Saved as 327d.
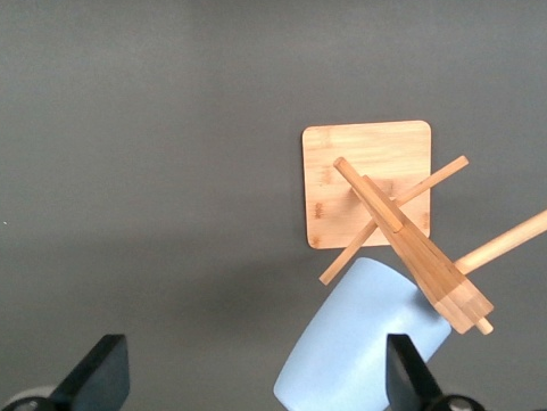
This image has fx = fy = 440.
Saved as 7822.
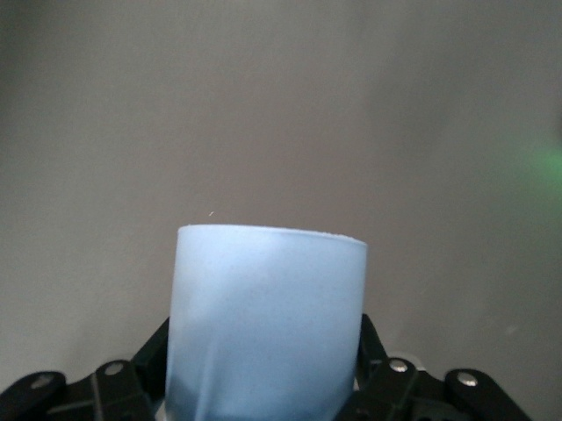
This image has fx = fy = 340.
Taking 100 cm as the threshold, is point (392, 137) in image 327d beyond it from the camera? no
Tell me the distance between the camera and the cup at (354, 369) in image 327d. 26.1 cm
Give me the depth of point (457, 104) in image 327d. 55.4 cm
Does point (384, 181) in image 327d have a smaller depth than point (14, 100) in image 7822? no
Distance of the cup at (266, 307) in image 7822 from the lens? 10.4 cm
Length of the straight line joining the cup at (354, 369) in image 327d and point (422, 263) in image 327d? 8.1 cm
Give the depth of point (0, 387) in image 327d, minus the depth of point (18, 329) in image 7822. 16.5 cm
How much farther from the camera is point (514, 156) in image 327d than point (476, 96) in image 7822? 7.9 cm
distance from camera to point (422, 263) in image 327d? 28.7 cm
